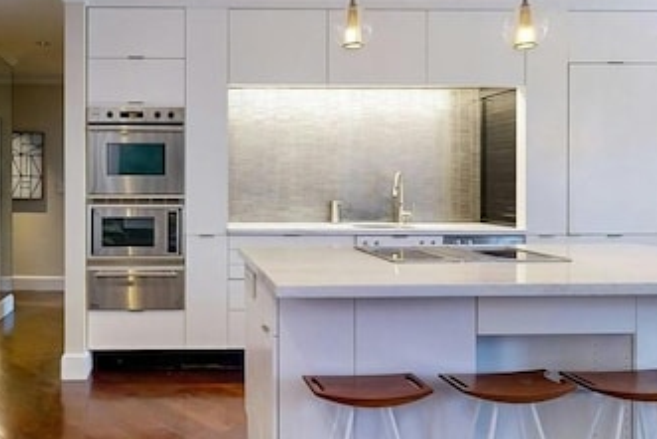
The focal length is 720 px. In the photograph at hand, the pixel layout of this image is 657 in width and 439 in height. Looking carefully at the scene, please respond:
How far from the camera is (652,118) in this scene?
4638 mm

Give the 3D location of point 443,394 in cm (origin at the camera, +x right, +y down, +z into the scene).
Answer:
(39, 58, 238)

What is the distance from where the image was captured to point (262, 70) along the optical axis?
4760mm

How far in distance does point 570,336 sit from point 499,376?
1.26 feet

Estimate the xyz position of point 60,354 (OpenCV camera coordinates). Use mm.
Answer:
(-1929, 981, 5471)

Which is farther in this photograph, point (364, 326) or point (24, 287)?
point (24, 287)

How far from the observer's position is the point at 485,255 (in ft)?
9.76

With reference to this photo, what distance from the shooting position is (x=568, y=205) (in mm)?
4683

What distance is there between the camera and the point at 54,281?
341 inches

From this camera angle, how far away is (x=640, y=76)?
15.2 ft

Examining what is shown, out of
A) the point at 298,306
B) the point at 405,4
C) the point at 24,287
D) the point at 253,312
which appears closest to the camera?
the point at 298,306

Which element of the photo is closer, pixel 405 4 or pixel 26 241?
pixel 405 4

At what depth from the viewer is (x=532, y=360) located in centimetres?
248

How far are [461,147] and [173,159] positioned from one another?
2.07 meters

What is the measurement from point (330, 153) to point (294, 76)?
2.51ft

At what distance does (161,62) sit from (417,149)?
1892mm

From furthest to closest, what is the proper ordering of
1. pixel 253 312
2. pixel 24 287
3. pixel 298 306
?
pixel 24 287 → pixel 253 312 → pixel 298 306

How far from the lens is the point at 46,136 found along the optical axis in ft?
28.1

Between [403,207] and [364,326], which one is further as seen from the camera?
[403,207]

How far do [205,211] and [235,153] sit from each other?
69 cm

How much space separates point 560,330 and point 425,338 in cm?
45

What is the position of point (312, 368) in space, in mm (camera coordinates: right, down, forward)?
(-47, 487, 2376)

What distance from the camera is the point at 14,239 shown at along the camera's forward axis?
8728 millimetres
